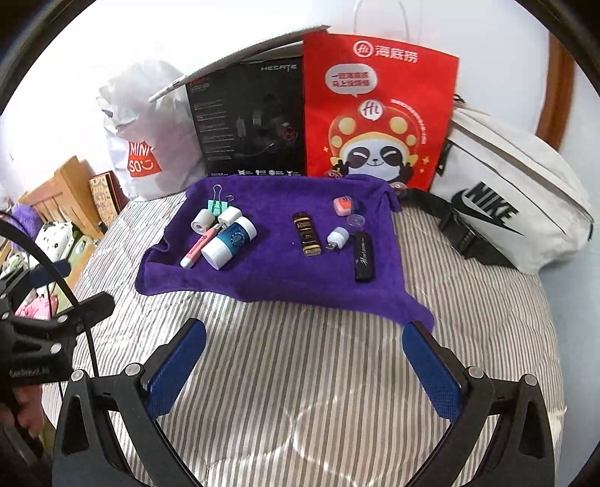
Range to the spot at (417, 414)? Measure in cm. 17.4 cm
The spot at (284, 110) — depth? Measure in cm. 32.0 cm
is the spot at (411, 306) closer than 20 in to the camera yes
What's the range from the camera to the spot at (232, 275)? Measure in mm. 251 mm
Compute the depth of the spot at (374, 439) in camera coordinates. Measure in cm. 16.3 cm
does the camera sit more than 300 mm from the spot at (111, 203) yes
